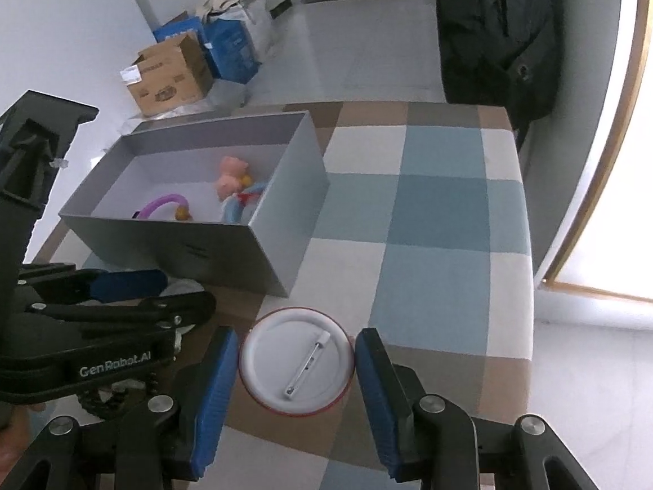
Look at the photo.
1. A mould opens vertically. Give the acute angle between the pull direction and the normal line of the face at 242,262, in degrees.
90 deg
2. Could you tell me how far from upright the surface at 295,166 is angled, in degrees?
1 deg
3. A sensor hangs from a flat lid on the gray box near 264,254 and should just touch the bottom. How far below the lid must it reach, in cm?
6.0 cm
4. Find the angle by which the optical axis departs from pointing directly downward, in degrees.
40 deg
